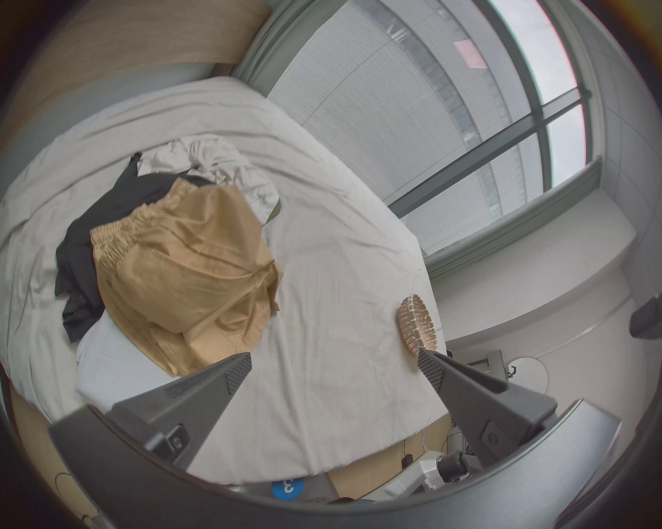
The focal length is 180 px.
real distance the point at x=197, y=219 to the point at x=345, y=240	51.9 centimetres
the point at x=433, y=244 distance from viewpoint	171.9 centimetres
the point at x=287, y=307 depth	37.5 centimetres
distance camera to the point at x=331, y=158	99.7 centimetres
range to the point at x=197, y=219	18.3 centimetres
measured distance the point at x=434, y=170 to the point at x=331, y=158	89.6 centimetres
the point at x=345, y=240 depth	65.3 centimetres
estimated depth of the point at x=434, y=170	123.9 centimetres
